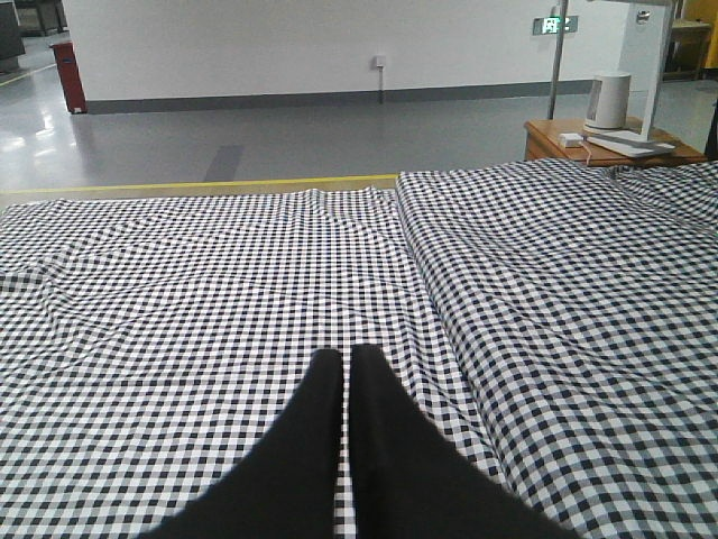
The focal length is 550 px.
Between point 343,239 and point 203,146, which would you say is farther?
point 203,146

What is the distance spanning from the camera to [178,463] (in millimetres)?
680

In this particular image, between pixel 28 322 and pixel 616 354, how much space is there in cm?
92.9

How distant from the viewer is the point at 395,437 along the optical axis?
0.266ft

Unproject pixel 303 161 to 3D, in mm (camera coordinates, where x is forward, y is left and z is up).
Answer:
(3324, 261, 502)

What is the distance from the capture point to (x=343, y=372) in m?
0.102

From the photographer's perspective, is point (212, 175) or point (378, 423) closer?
point (378, 423)

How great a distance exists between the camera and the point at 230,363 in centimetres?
84.7

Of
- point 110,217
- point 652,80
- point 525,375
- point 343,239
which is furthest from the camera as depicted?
point 652,80

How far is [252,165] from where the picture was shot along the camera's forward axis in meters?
3.294

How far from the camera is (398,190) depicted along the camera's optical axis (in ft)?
4.462

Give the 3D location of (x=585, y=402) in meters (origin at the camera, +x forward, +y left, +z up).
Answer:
(0.630, -0.268, -0.178)

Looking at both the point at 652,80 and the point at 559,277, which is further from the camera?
the point at 652,80

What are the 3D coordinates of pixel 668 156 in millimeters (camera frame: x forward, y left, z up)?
(1613, -926, 254)

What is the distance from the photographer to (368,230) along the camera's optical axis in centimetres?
124.5

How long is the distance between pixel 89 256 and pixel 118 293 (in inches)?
7.70

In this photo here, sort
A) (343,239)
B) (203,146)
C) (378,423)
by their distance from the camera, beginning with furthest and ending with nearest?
(203,146) > (343,239) > (378,423)

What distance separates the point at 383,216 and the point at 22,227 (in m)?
0.861

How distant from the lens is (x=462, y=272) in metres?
0.933

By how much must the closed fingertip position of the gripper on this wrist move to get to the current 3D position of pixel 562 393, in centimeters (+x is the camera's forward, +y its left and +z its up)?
(52.7, -25.0, -14.3)

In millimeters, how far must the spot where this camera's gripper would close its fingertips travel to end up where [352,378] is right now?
22

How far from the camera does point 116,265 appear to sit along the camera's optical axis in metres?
1.149

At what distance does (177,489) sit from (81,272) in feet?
2.077

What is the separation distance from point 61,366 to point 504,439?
0.655 m

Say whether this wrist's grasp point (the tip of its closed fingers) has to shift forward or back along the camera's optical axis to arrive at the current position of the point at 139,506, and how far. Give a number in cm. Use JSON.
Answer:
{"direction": "forward", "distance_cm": 50.6}

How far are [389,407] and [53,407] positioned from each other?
825 mm

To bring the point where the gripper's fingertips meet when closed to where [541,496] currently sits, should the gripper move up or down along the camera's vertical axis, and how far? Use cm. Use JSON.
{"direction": "down", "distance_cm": 22.2}
